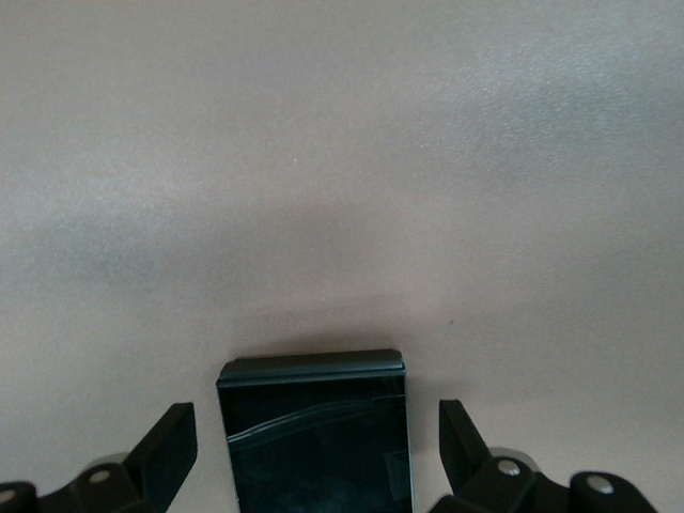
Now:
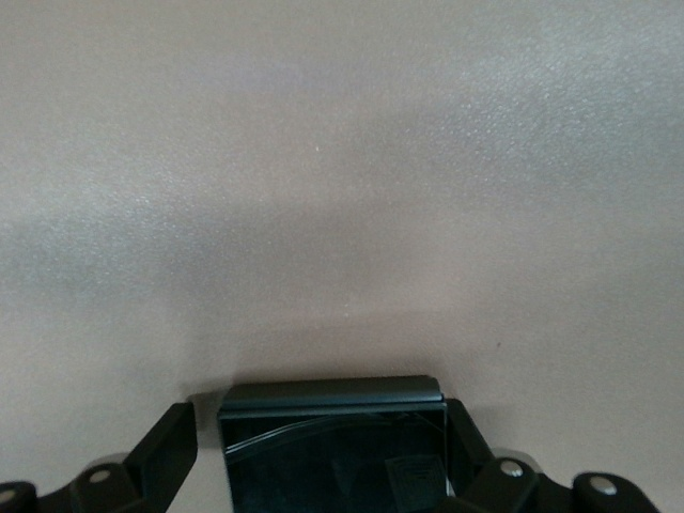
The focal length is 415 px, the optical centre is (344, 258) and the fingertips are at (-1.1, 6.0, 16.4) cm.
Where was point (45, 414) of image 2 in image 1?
[67, 389]
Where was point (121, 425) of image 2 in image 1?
[133, 398]
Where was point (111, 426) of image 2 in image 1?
[124, 399]
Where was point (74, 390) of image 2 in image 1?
[91, 369]
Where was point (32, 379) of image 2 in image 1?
[55, 360]
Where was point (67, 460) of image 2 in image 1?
[87, 429]
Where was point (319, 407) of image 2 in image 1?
[301, 376]
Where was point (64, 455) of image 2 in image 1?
[84, 425]
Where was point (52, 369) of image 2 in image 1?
[72, 351]
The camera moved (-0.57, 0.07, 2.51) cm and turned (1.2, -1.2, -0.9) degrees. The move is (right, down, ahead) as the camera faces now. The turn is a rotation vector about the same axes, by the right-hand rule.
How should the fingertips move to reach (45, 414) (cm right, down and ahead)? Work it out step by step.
Same point in image 1: (67, 389)
Lens distortion: small
Corrected for the turn = (67, 389) rotated by (-1.2, 1.2, 0.9) degrees = (76, 392)
Parallax in x = 76 - 45 = 31 px
Pixels from centre = 76 - 344 = -268 px
Depth = (focal length × move right - pixels from centre × move ahead) / parallax = (415 × (-0.57) - (-268) × 2.51) / 31 = (-236.55 - (-672.68)) / 31 = 436.13 / 31 = 14.1 cm
Right of the camera ≈ -10.3 cm
Down from the camera ≈ 5.4 cm
From the fingertips = (right, down, depth) - fingertips = (-10.3, 5.4, 14.1) - (-1.1, 6.0, 16.4) = (-9.2, -0.6, -2.3) cm
Would the fingertips close on that exact spot? no
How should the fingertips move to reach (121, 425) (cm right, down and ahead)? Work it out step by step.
Same point in image 1: (133, 398)
Lens distortion: small
Corrected for the turn = (133, 398) rotated by (-1.2, 1.2, 0.9) degrees = (140, 403)
Parallax in y = 403 - 425 = -22 px
Pixels from centre = 403 - 258 = 145 px
Depth = (focal length × move down - pixels from centre × move ahead) / parallax = (415 × 0.07 - 145 × 2.51) / (-22) = (29.05 - 363.95) / (-22) = -334.9 / (-22) = 15.2 cm
Right of the camera ≈ -8.3 cm
Down from the camera ≈ 6.2 cm
From the fingertips = (right, down, depth) - fingertips = (-8.3, 6.2, 15.2) - (-1.1, 6.0, 16.4) = (-7.2, 0.2, -1.2) cm
Would the fingertips close on that exact spot? no
